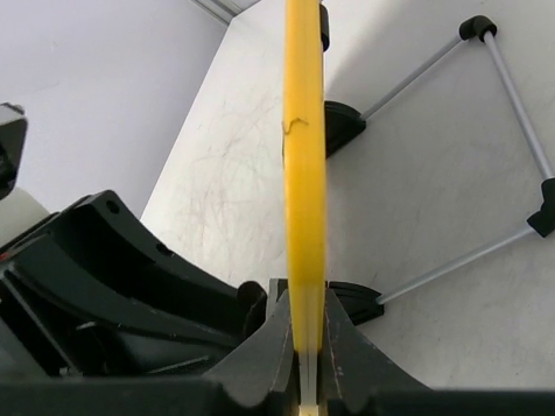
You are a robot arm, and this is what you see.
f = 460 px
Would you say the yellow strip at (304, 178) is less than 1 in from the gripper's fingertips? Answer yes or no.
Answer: No.
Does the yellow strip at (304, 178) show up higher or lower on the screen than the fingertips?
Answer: Higher.
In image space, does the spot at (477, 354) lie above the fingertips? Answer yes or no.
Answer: No.
